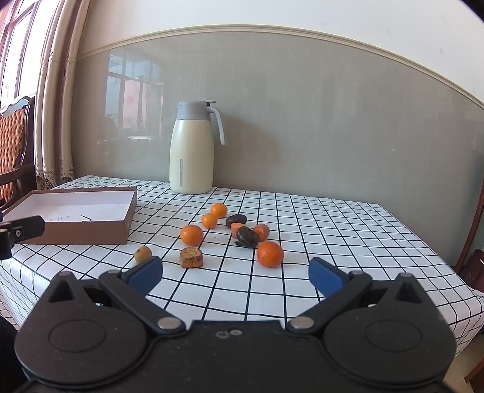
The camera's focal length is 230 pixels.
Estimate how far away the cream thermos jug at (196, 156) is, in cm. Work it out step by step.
Physical size ≈ 27.3 cm
Endpoints: (196, 194), (198, 100)
Apparent size = √((198 - 196)² + (194 - 100)²) = 94 px
Distance from the camera = focal length × physical size / apparent size = 230 × 27.3 / 94 = 66.8 cm
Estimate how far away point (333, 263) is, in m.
0.36
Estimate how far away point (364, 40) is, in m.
0.55
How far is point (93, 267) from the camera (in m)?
0.29
